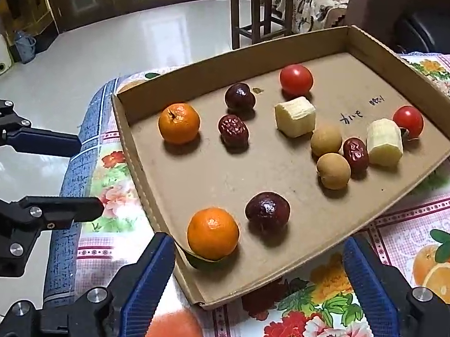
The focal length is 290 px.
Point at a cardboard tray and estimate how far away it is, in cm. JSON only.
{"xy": [360, 78], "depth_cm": 32.0}
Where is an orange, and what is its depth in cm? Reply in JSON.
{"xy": [178, 120], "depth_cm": 23.0}
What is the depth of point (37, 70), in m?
1.985
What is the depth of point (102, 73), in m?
1.836
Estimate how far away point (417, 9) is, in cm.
113.7
